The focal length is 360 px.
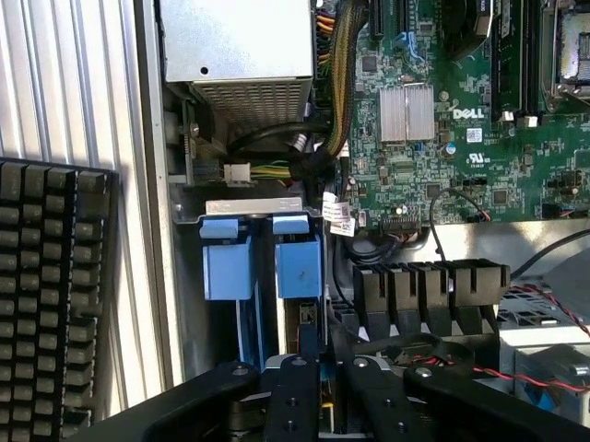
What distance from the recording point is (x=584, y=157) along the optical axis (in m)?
0.310

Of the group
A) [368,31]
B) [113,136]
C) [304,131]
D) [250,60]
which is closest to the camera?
[250,60]

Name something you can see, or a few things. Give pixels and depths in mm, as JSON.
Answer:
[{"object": "disk", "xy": [300, 267], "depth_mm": 172}]

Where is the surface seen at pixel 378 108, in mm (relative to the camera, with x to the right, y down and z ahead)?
(69, -96, 297)

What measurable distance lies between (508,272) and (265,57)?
0.206 meters

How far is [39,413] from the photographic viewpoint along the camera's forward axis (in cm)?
30.7

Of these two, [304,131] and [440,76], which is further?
[440,76]

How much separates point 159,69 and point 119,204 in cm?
20.6

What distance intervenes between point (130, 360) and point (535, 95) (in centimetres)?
42.8

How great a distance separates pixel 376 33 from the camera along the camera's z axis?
0.287 meters

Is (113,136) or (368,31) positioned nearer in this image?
(368,31)

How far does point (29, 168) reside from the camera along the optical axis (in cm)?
28.7

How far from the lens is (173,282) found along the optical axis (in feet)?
0.517

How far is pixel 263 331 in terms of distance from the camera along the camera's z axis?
218mm

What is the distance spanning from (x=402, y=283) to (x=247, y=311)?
0.103 metres

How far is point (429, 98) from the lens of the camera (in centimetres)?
29.2

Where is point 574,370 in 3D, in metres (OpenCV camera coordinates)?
(0.141, 0.074, 0.181)

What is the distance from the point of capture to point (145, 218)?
33.0 cm
